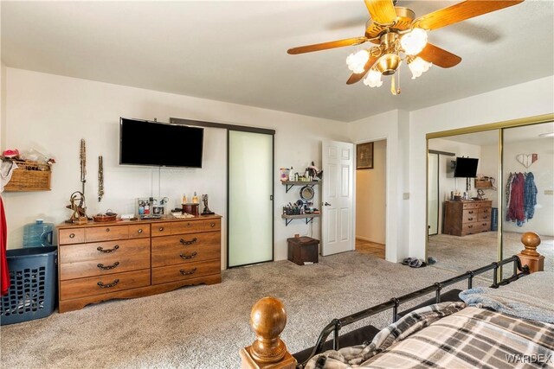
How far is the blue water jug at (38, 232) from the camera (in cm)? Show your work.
Edges: (22, 233), (54, 233)
Real size ~ 32.1 cm
Size in the image = 54 - 22 = 32 px
Focal length ~ 260 px
Depth = focal length * real size / size in the image = 260 * 32.1 / 32 = 260.8 cm
